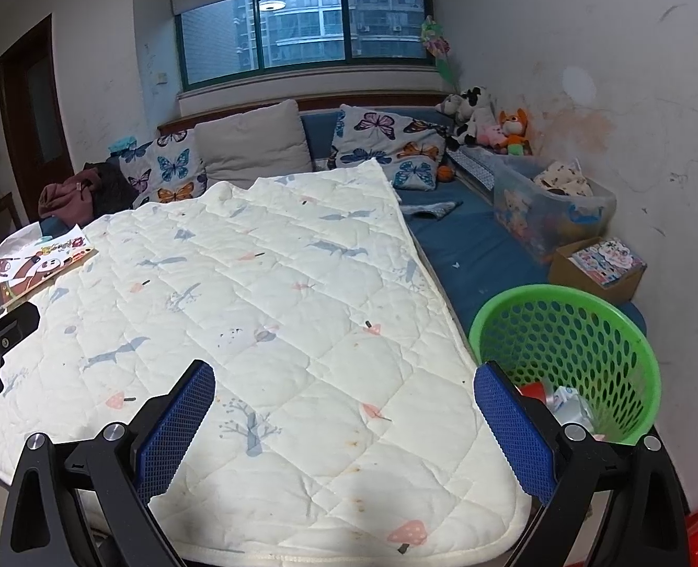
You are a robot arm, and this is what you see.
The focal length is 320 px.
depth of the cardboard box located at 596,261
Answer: 74.7 centimeters
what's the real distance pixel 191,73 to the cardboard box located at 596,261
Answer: 290.0 centimeters
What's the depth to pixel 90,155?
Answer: 159.8 centimeters
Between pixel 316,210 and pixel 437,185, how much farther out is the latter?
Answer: 95.2 centimeters
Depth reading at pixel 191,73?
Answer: 199.0 centimeters
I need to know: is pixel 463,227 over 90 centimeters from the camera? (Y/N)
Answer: Y
